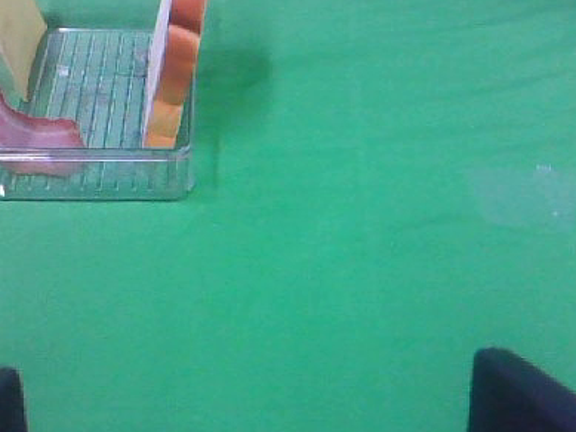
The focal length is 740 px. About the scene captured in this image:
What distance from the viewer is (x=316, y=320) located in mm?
409

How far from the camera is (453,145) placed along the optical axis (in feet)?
1.656

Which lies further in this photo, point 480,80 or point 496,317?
point 480,80

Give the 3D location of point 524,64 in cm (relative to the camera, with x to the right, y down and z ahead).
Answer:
(17.4, -11.2, 56.4)

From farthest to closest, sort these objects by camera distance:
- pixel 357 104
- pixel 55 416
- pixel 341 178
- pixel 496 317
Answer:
pixel 357 104 > pixel 341 178 > pixel 496 317 > pixel 55 416

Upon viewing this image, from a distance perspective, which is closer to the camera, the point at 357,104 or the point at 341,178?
the point at 341,178

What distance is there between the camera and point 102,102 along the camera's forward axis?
1.675ft

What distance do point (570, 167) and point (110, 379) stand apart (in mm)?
321

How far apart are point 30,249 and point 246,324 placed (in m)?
0.136

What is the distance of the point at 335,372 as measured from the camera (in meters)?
0.390

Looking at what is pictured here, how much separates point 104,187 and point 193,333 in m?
0.119

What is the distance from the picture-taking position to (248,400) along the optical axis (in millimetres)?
376

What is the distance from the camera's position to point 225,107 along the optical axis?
0.515 m

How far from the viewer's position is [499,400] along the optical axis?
0.118m

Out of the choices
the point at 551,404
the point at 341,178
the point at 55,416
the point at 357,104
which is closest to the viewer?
the point at 551,404

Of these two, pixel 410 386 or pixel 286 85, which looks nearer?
pixel 410 386

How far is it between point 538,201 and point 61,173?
0.977 feet

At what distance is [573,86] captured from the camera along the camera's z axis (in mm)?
551

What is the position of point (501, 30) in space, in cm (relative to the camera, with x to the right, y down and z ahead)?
(16.4, -14.3, 58.8)

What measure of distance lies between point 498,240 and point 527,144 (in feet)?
0.297

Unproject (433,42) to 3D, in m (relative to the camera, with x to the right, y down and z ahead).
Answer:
(0.110, -0.132, 0.575)

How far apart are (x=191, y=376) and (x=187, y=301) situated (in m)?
0.047

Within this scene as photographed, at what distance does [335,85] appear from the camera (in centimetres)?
53.6
